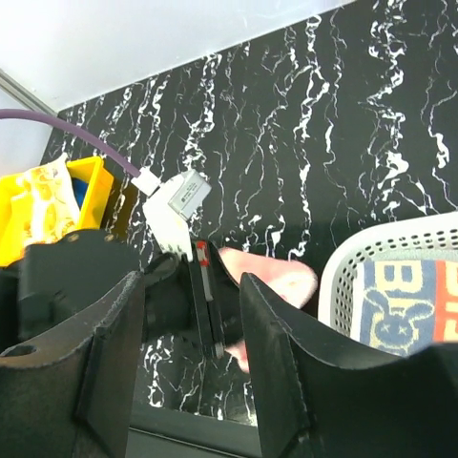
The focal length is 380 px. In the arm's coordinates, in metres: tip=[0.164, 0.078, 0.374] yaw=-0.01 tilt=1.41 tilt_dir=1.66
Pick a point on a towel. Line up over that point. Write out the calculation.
Towel: pixel (417, 302)
Spot straight below the gripper: (360, 382)
Offset right in the image ≈ 0.077 m
Offset up in the image ≈ 0.054 m
Image right, in the arm's axes = (cos(yaw), sin(yaw)) = (cos(-0.01), sin(-0.01)) = (1.000, -0.010)
Image up, in the arm's axes = (-sin(yaw), cos(yaw)) = (0.010, 1.000)
Move = offset right × image right + offset up × image up = 0.077 × (1.000, -0.010) + 0.054 × (0.010, 1.000) = (0.078, 0.053) m
Goal = tip + move = (0.164, 0.078) + (0.078, 0.053) = (0.242, 0.131) m
Length of the move = √(0.078² + 0.053²) = 0.094 m
Lined up before moving (within 0.02 m)? 0.094 ≥ 0.02, so no
